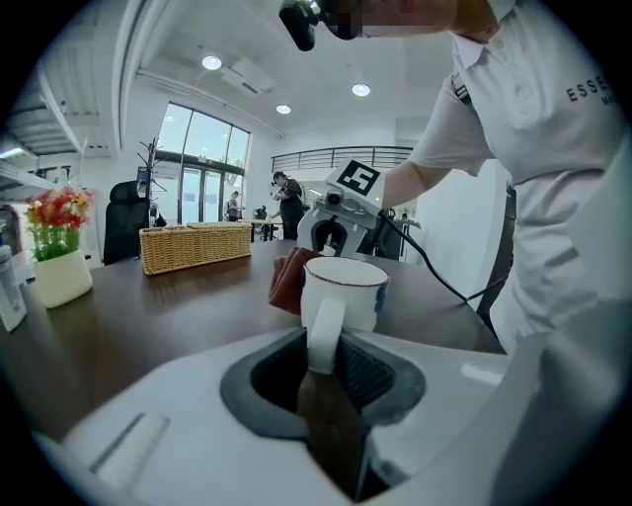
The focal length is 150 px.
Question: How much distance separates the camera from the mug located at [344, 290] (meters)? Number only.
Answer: 0.11

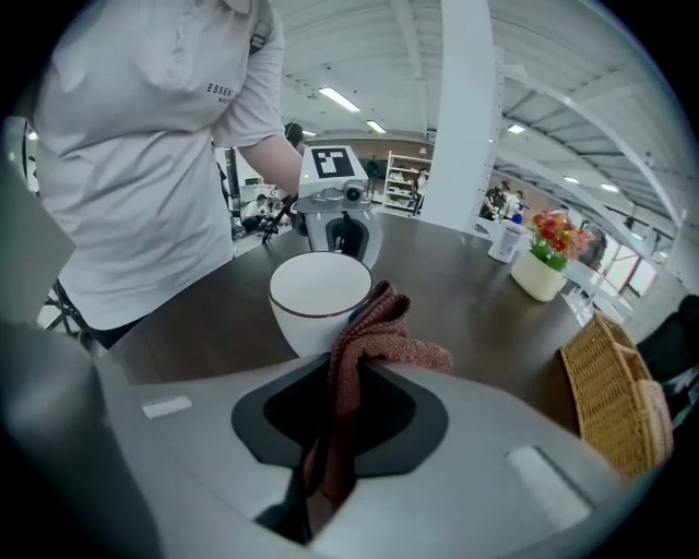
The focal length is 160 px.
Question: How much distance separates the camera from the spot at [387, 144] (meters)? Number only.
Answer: 4.01

